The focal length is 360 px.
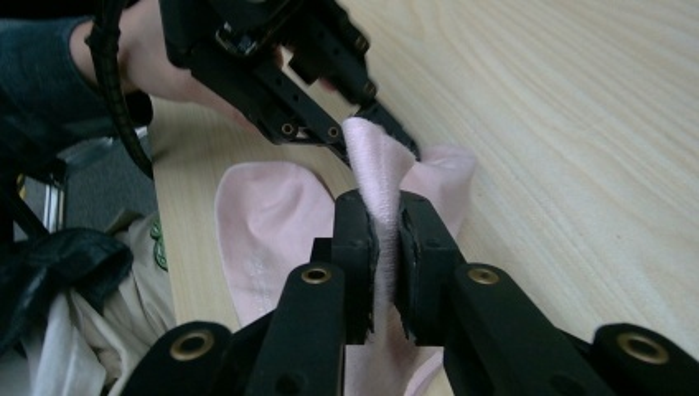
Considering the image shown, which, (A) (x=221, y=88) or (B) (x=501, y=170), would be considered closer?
(A) (x=221, y=88)

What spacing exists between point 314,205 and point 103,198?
1.112 meters

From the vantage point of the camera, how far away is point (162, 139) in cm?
30.3

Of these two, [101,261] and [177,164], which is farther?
[101,261]

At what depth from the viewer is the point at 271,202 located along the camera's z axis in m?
0.233

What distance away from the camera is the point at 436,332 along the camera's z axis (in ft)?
0.255

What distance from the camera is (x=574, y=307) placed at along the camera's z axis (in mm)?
167

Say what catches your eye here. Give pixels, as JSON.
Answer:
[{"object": "sock", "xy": [375, 165]}]

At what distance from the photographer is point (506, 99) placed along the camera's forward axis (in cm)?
22.4

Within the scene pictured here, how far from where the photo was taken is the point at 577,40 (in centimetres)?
22.9

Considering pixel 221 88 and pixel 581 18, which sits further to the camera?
pixel 581 18

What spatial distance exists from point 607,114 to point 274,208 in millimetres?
204

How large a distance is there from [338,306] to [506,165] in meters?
0.175

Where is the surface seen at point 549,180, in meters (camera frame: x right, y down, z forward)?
(0.110, -0.009, 0.195)

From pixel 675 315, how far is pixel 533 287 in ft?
0.183

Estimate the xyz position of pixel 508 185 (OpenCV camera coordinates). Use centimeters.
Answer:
(8.9, -0.7, 20.0)

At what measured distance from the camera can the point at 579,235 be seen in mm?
179

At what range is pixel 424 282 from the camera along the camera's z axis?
3.00 inches
